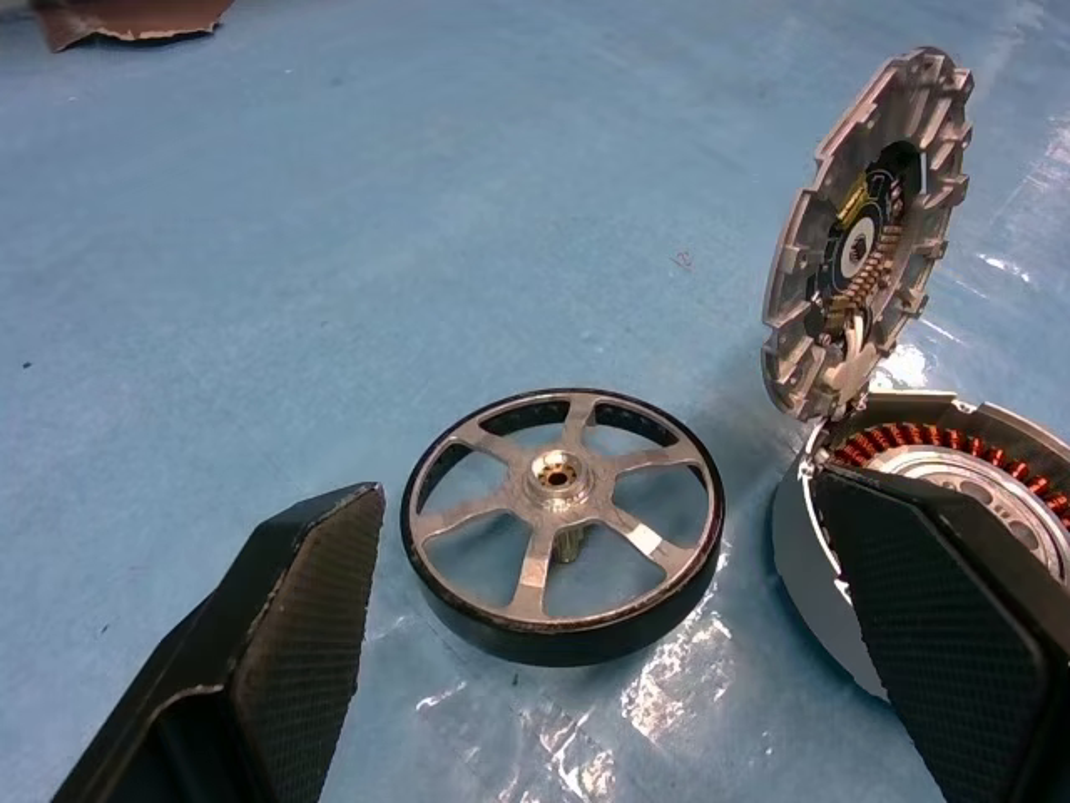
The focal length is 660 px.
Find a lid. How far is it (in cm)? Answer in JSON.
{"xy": [860, 250], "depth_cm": 17.1}
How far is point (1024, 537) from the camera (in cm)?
17.3
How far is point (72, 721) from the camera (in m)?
0.157
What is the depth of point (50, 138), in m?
0.296
